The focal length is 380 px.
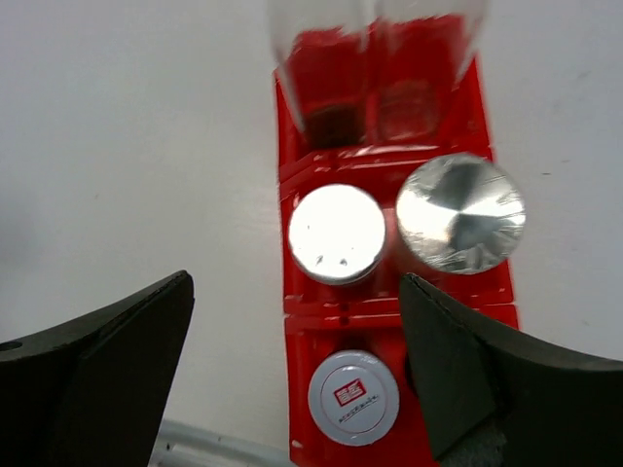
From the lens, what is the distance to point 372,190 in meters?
0.339

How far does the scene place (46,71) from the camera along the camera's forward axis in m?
0.454

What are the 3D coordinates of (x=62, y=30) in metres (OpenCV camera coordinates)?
(-0.305, -0.256, 0.461)

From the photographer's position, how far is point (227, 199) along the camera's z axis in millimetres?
396

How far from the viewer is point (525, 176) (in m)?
0.361

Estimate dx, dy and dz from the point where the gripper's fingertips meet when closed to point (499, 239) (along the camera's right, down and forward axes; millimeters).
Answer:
(108, -16, 56)

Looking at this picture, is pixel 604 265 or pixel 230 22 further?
pixel 230 22

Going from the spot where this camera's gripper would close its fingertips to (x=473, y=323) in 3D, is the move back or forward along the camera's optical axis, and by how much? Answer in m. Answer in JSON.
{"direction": "back", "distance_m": 0.056}

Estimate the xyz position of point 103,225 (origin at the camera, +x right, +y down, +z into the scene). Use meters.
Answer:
(-0.225, -0.015, 0.409)

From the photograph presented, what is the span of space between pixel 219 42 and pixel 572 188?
15.69 inches

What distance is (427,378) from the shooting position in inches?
4.52

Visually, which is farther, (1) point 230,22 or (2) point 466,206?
(1) point 230,22

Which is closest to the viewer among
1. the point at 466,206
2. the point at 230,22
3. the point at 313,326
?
the point at 466,206

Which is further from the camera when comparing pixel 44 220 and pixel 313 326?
pixel 44 220

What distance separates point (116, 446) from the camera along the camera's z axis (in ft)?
0.307

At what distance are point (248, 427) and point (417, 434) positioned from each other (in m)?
0.153

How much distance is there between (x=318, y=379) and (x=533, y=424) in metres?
0.213

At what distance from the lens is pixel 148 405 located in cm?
11.1

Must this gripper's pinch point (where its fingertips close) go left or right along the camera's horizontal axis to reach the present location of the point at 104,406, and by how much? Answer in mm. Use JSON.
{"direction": "left", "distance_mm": 42}

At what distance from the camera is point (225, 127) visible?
0.410 metres

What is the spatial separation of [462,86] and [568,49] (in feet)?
0.523

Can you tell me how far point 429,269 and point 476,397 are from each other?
0.490 feet

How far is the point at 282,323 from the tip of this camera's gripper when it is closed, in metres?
0.228

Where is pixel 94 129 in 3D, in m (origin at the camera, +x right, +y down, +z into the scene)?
(-0.248, -0.125, 0.431)

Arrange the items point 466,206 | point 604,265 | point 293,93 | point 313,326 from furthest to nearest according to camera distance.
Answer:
point 604,265
point 313,326
point 293,93
point 466,206

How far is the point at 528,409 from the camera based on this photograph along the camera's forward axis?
6.2 cm
